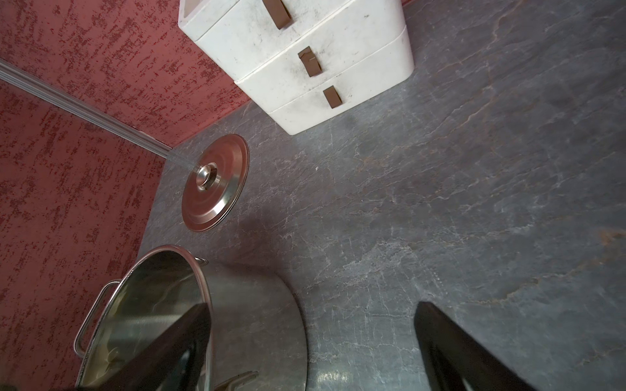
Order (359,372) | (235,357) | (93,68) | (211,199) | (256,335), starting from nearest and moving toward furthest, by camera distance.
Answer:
(235,357) < (256,335) < (359,372) < (211,199) < (93,68)

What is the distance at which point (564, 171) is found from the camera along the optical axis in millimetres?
231

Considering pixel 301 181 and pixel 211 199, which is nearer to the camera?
pixel 301 181

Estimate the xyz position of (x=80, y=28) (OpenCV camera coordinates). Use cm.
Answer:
(-51.6, -34.3, 49.4)

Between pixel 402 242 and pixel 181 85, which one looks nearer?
pixel 402 242

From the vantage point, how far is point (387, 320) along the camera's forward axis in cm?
27.1

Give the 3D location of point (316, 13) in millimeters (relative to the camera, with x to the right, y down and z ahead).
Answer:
(10, -214, 284)

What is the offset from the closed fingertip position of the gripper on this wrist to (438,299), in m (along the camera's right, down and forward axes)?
(0.147, 0.065, 0.156)

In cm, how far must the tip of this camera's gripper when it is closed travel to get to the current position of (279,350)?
21.0

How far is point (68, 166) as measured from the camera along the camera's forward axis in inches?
25.12

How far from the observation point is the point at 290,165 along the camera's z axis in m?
0.458

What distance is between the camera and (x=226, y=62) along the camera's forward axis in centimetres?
33.9

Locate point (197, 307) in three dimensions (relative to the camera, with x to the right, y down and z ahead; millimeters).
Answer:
(-46, 44, 90)

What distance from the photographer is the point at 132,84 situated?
24.65 inches

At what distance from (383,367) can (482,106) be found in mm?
335

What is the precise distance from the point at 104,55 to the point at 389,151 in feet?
2.369

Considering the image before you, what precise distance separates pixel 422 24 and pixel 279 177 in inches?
14.72

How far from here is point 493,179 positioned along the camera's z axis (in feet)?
0.859

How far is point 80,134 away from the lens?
0.674 meters

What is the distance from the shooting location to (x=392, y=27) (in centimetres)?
30.1

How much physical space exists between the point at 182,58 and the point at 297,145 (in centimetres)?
38.9

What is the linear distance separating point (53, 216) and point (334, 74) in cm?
80.7

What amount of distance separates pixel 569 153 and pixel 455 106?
130 mm

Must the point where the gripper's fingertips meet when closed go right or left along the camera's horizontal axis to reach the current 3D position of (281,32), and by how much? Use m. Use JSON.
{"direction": "left", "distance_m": 0.039}

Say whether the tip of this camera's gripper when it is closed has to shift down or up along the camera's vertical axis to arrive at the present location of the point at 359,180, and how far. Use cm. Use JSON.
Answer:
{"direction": "up", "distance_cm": 6.8}

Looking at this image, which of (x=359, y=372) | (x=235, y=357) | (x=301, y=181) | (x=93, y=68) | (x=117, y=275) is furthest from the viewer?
(x=117, y=275)
